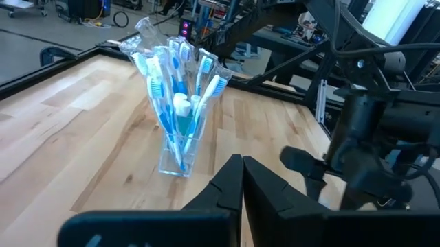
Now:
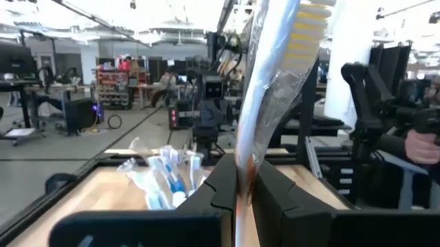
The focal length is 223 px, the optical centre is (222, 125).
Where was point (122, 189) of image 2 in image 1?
[121, 81]
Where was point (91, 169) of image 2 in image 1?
[90, 53]
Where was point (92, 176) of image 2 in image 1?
[91, 61]
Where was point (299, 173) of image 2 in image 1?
[302, 113]
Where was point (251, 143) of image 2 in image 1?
moved
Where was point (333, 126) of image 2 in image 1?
[350, 79]
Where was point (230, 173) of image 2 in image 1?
on the gripper
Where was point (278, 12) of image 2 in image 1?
out of view
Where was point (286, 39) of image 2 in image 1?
out of view
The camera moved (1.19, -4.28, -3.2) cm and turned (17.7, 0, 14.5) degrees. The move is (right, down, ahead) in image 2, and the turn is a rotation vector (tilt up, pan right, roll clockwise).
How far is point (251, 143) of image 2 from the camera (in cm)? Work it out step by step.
Match in image 1: it moved, so can't triangulate
Depth by eye ≈ 8.1 cm
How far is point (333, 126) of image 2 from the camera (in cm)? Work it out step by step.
Match in image 1: (350, 79)
Lens distortion: small
Without the rotation = (350, 79) rotated by (-17.7, 0, -14.5) degrees = (339, 118)
Shift in y = 118 - 126 = -8 px, too small to triangulate
Depth by eye ≈ 115.7 cm
